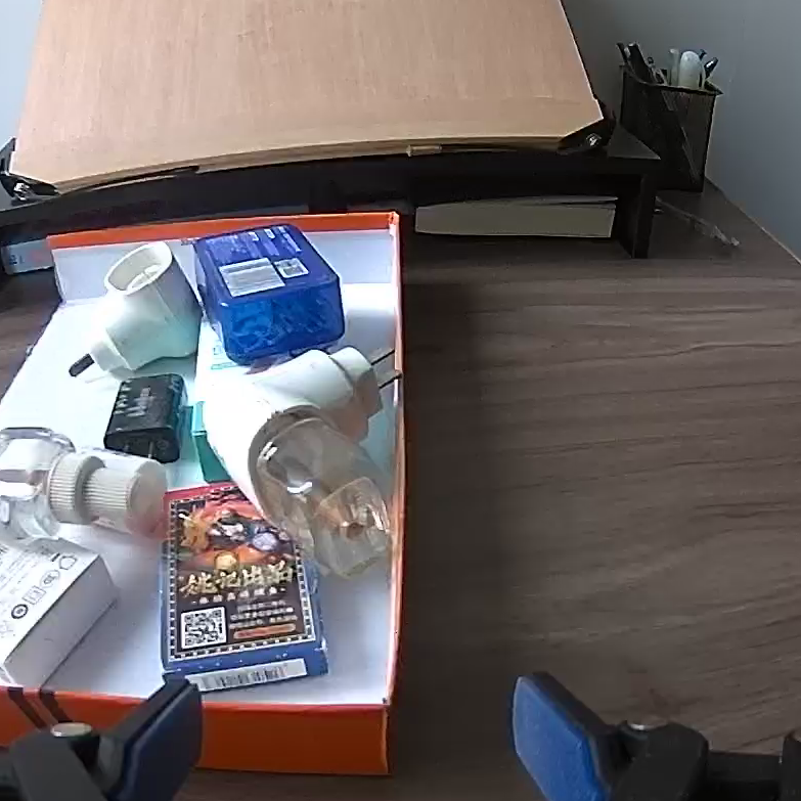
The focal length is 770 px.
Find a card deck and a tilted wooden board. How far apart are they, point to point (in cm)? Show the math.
Card deck: pixel (236, 590), depth: about 27.6 cm
Tilted wooden board: pixel (303, 47), depth: about 45.4 cm
Difference across the image: about 34.5 cm
Depth difference = 45.4 - 27.6 = 17.8 cm
Total distance = sqrt(difference across the image^2 + depth difference^2) = sqrt(34.5^2 + 17.8^2) = 38.8 cm
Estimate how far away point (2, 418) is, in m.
0.397
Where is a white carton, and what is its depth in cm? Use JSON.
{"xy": [26, 598], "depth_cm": 26.7}
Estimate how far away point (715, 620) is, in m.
0.282
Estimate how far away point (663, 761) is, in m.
0.082
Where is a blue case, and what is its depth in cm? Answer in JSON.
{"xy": [267, 288], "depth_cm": 34.2}
